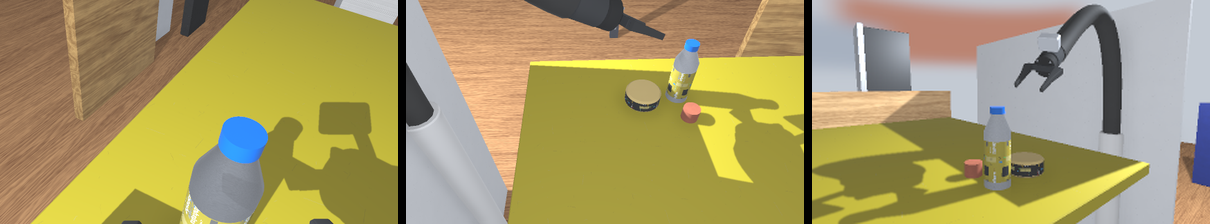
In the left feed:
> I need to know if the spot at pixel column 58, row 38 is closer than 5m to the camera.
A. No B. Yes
B
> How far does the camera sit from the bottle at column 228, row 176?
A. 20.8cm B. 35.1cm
A
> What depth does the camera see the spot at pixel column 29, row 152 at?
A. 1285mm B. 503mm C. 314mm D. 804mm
A
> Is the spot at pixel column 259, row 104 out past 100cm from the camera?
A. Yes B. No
B
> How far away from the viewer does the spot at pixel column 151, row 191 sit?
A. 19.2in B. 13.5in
B
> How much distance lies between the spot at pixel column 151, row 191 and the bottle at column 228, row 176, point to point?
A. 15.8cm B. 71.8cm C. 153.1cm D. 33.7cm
A
